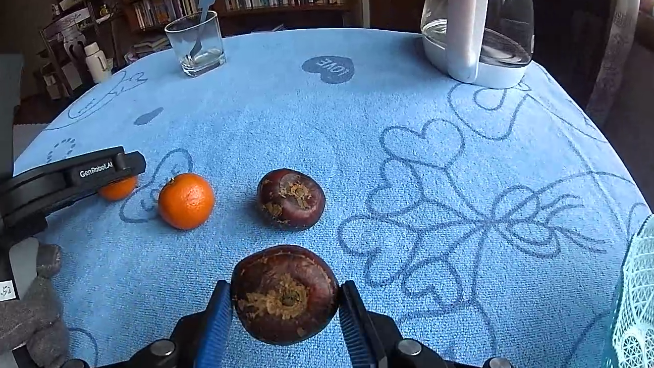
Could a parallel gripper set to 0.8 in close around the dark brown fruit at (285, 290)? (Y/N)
N
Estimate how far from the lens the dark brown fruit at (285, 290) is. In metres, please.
Maybe 0.112 m.
